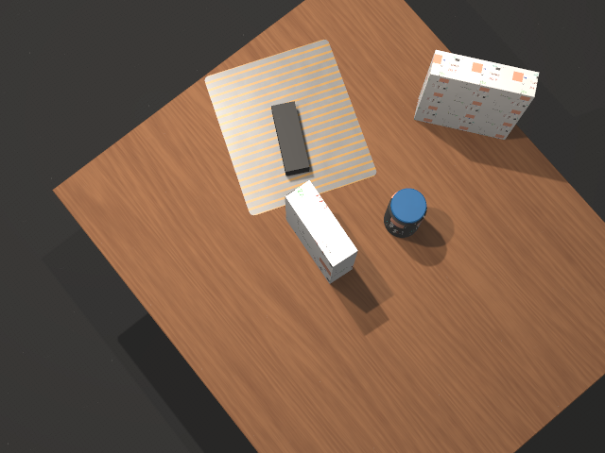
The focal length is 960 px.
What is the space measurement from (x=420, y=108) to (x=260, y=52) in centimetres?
39.8

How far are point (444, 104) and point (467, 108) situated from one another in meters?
0.048

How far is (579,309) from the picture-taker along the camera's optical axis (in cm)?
208.8

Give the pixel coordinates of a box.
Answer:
(319,232)

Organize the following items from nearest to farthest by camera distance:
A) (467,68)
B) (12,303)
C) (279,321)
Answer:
(467,68), (279,321), (12,303)

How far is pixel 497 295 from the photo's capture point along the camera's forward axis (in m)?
2.093

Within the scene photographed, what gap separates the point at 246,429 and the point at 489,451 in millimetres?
514

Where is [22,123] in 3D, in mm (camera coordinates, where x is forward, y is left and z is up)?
(2914, 850, 314)

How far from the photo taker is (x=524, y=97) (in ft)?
6.263

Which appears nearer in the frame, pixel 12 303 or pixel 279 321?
pixel 279 321

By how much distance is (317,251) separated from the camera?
6.449 ft

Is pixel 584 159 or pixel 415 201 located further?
pixel 584 159

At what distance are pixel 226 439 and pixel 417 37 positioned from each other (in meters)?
1.250

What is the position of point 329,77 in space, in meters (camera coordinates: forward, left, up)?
(2.198, -0.062, 0.341)

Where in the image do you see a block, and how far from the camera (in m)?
(290,138), 2.128 m

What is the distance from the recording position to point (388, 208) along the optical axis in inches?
78.87

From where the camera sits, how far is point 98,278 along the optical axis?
281.3 cm

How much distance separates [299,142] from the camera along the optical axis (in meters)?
2.126

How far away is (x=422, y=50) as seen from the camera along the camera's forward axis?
2214mm
